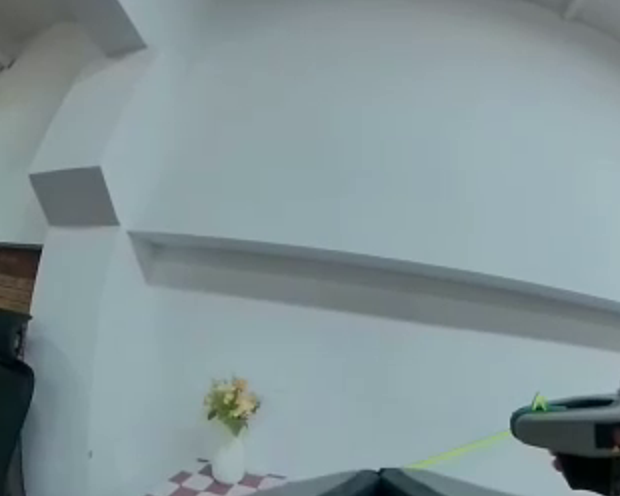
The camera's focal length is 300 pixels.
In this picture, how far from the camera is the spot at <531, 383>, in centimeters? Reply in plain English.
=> The range from the camera to the spot at <531, 383> is 77 cm.
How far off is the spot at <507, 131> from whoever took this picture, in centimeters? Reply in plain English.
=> The camera sees the spot at <507, 131> at a depth of 92 cm.
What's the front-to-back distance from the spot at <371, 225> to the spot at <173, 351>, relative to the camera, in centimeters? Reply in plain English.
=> How much farther the spot at <173, 351> is than the spot at <371, 225> from the camera: 15 cm.
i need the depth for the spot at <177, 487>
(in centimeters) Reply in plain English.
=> The picture puts the spot at <177, 487> at a depth of 67 cm.
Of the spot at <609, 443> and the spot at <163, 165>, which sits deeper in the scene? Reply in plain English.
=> Depth comparison of the spot at <609, 443> and the spot at <163, 165>: the farther is the spot at <163, 165>.
